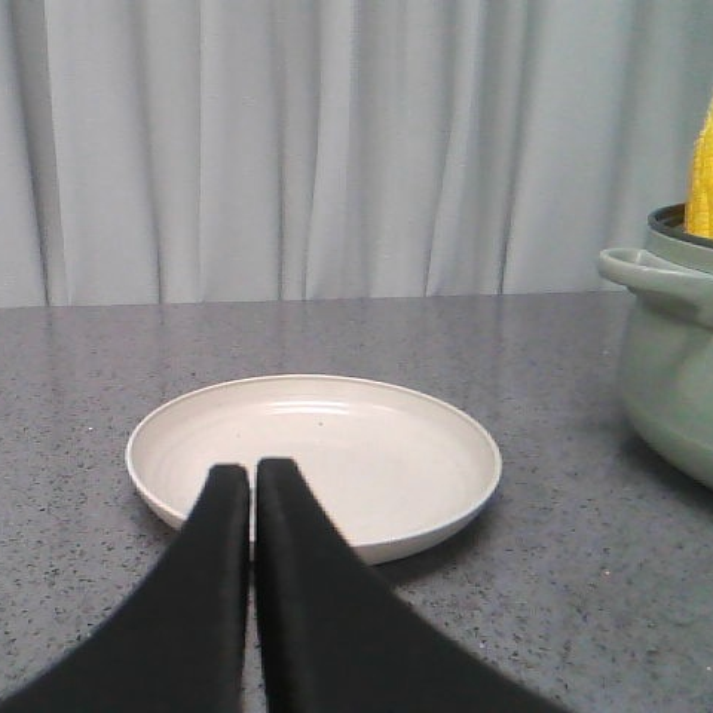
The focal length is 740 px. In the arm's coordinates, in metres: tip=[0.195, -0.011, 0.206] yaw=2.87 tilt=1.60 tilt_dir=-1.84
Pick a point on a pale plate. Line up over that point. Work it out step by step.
Pale plate: at (400, 467)
Spot straight below the gripper: below the image
Error right in the image ≈ 0.088 m
Error up in the image ≈ 0.259 m
Image right, in the arm's axes = (cos(yaw), sin(yaw)) = (cos(2.87), sin(2.87)) = (-0.963, 0.268)
Image up, in the arm's axes = (-sin(yaw), cos(yaw)) = (-0.268, -0.963)
Move = error right × image right + error up × image up = 0.088 × (-0.963, 0.268) + 0.259 × (-0.268, -0.963) = (-0.154, -0.226) m
Goal = tip + move = (0.195, -0.011) + (-0.154, -0.226) = (0.041, -0.237) m
Length of the move = √((-0.154)² + (-0.226)²) = 0.273 m
Lined up before the move (within 0.02 m)? 0.273 ≥ 0.02, so no
